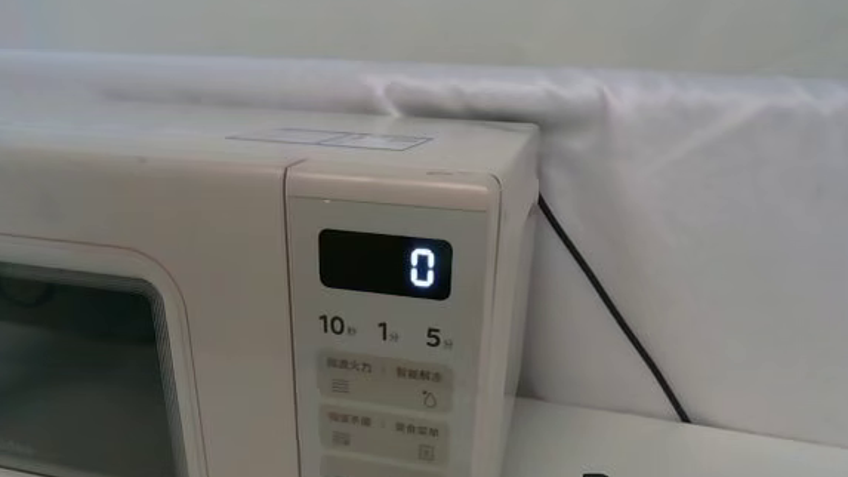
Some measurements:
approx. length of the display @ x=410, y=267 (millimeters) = 51
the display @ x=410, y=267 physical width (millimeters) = 23
